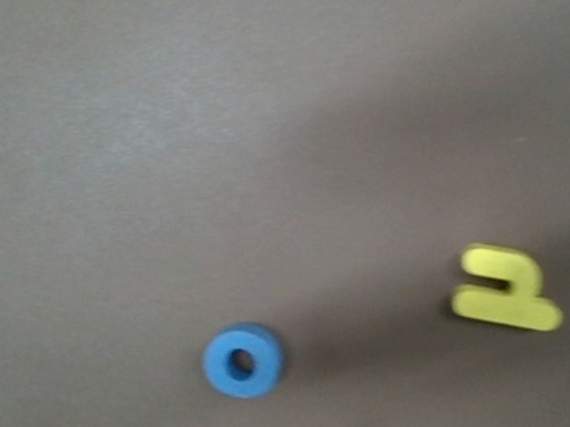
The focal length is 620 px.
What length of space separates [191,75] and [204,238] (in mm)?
53

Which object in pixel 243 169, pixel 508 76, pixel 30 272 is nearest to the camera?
pixel 508 76

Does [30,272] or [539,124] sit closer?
[539,124]

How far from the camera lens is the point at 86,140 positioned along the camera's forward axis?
211 millimetres

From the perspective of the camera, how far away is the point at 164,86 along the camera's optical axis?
8.00 inches

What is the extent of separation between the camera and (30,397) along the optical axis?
0.765 ft

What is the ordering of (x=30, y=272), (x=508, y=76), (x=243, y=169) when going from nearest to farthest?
(x=508, y=76) < (x=243, y=169) < (x=30, y=272)

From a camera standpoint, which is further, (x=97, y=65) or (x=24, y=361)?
(x=24, y=361)

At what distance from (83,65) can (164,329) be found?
3.61 inches

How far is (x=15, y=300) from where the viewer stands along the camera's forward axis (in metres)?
0.227

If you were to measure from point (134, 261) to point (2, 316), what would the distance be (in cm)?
5.5

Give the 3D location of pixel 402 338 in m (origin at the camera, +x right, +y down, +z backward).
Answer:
(0.040, 0.043, -0.204)

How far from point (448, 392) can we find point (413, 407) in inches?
0.52

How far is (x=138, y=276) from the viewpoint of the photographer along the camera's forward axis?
0.217 meters

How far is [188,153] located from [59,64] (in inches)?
1.97

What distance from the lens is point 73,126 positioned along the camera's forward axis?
0.211 m

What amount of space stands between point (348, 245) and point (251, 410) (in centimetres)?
7.0

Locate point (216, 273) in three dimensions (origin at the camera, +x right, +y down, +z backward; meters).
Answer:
(-0.023, 0.021, -0.212)

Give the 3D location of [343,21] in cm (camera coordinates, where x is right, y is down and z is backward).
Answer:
(1.8, -5.9, -18.9)

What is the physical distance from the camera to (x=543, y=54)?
0.180 m

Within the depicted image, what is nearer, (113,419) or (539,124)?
(539,124)

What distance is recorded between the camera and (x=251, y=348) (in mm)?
206

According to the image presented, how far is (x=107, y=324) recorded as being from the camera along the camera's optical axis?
0.222m
